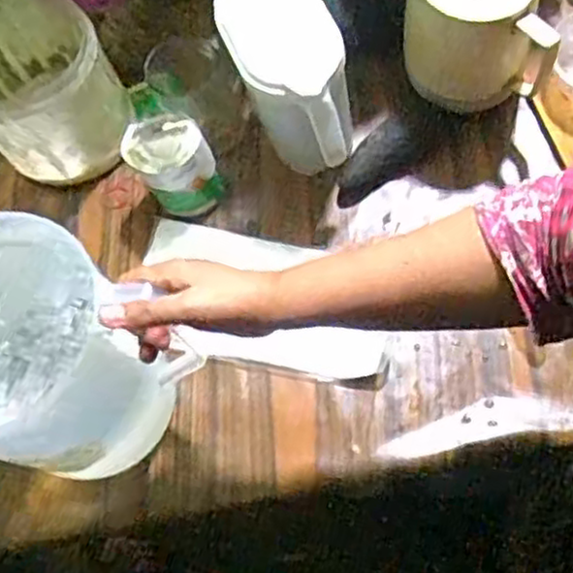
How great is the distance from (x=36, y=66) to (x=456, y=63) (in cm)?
45.8

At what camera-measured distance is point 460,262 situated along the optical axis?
0.458m

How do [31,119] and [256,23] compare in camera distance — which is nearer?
[256,23]

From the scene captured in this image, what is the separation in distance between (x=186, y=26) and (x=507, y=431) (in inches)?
22.21

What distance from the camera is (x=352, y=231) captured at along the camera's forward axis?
2.565 ft

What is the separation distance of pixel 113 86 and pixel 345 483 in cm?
45.3

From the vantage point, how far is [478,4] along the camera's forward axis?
0.604 m

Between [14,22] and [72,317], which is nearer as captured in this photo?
[72,317]

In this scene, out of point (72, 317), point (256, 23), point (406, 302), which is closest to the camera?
point (406, 302)

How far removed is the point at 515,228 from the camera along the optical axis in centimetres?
43.4

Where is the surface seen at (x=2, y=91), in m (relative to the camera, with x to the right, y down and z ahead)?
(-0.292, -0.207, 0.802)

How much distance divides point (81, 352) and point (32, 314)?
0.155 ft

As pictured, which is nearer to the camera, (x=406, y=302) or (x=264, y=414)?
(x=406, y=302)

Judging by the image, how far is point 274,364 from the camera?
72.2 cm

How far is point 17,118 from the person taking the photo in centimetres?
71.2

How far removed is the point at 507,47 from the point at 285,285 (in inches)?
14.39

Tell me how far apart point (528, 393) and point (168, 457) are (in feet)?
1.133

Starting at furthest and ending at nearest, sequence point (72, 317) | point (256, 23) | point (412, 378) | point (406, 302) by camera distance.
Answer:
point (412, 378) > point (256, 23) > point (72, 317) > point (406, 302)

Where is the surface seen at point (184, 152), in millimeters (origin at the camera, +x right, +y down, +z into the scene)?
(-95, -129, 712)

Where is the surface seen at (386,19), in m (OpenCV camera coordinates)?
(0.101, -0.273, 0.715)

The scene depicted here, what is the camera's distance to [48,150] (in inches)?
30.01

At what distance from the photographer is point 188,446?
0.736 meters

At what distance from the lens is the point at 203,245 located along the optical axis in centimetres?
81.9
